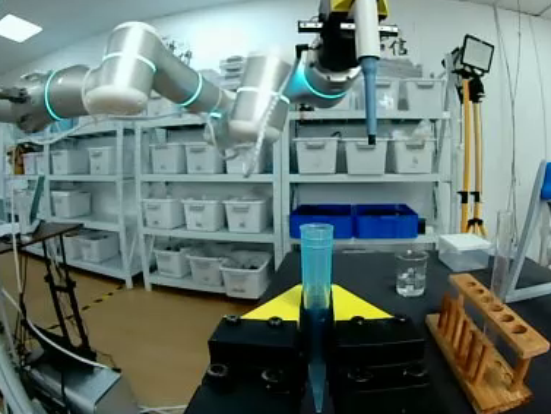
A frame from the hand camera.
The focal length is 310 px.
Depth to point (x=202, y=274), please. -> Its depth is about 228.3 cm.
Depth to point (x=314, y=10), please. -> Its depth is about 236.4 cm.
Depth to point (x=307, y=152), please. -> Its depth is about 195.0 cm.
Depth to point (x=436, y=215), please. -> Its depth is about 226.5 cm.
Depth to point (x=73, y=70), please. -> Its depth is about 50.5 cm.
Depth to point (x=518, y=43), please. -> Its depth is about 197.3 cm.
